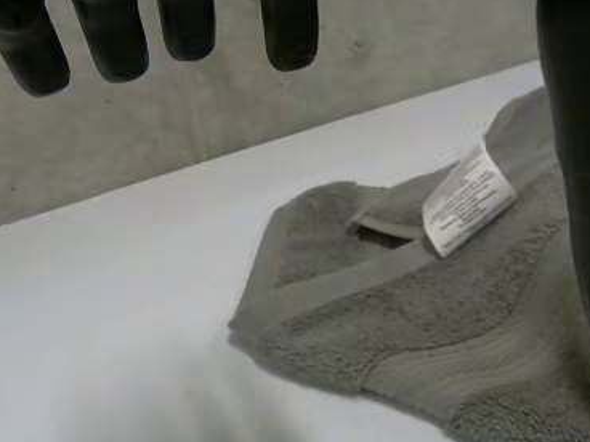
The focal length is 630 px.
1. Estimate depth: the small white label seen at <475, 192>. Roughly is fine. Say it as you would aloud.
Twelve inches.
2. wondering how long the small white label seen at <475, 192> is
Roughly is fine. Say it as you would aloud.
Two inches.
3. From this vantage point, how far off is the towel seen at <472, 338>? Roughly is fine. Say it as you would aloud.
Eleven inches.
